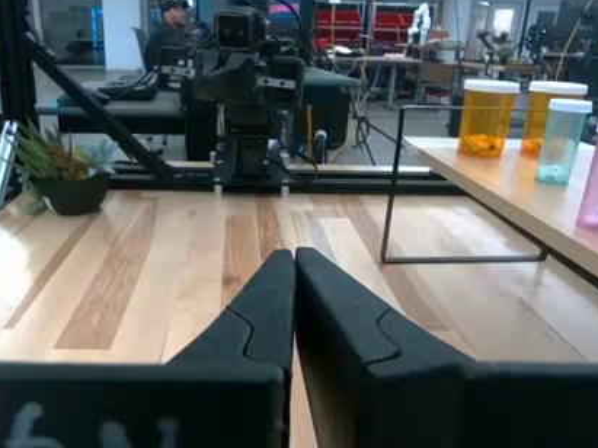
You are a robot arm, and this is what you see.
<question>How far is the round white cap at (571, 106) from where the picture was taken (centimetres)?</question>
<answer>38.5 centimetres</answer>
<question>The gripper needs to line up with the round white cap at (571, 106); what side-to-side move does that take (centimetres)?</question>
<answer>Right 25.4 centimetres</answer>
